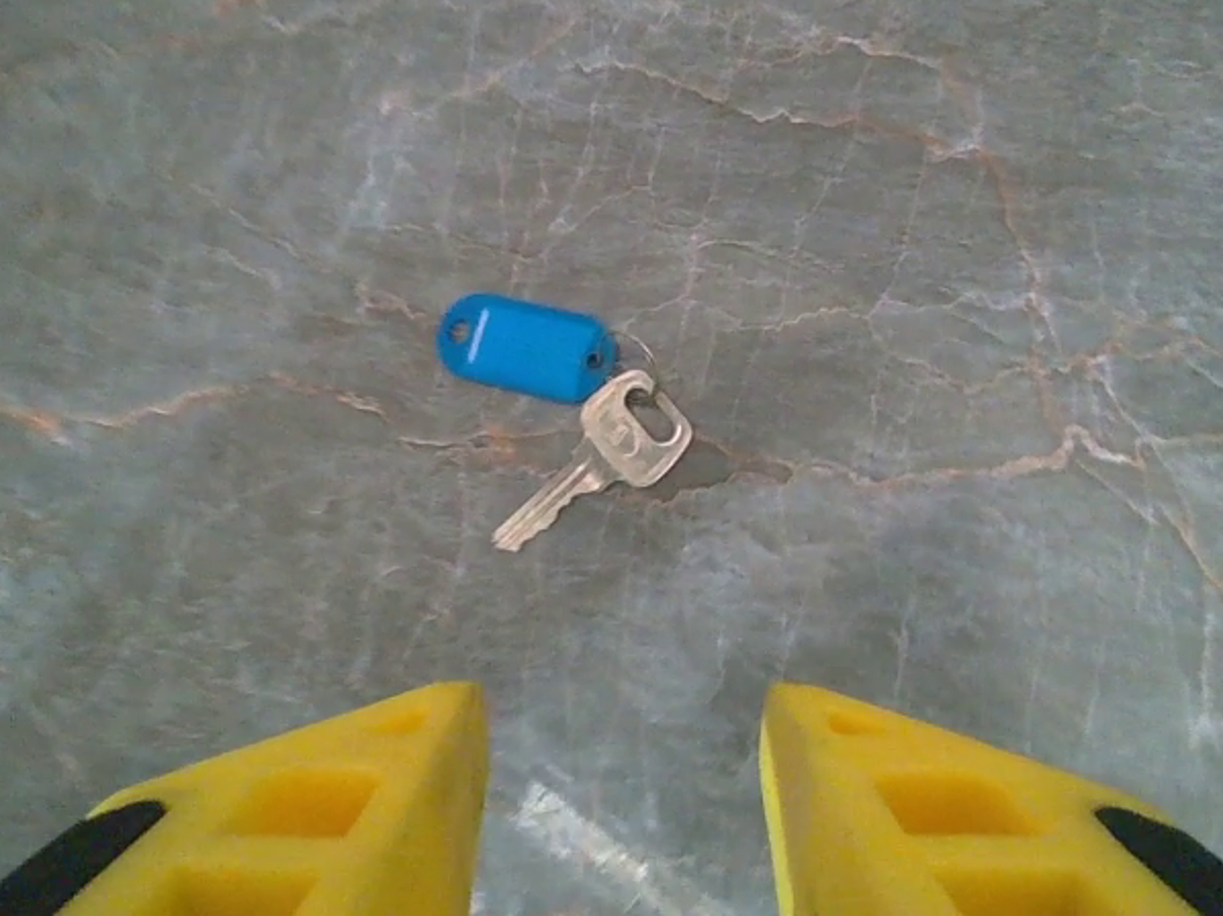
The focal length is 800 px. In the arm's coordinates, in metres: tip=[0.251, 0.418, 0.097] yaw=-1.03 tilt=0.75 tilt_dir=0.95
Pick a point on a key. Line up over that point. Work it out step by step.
Key: at (612, 450)
Going straight down, the gripper lands at: (757, 666)
Offset right in the image ≈ -0.031 m
Offset up in the image ≈ 0.046 m
Image right, in the arm's axes = (cos(yaw), sin(yaw)) = (cos(-1.03), sin(-1.03)) = (0.515, -0.857)
Image up, in the arm's axes = (-sin(yaw), cos(yaw)) = (0.857, 0.515)
Move = offset right × image right + offset up × image up = -0.031 × (0.515, -0.857) + 0.046 × (0.857, 0.515) = (0.023, 0.050) m
Target = tip + move = (0.251, 0.418) + (0.023, 0.050) = (0.274, 0.468) m
Distance to move = √(0.023² + 0.050²) = 0.055 m
Already lined up (within 0.02 m)? 0.055 ≥ 0.02, so no
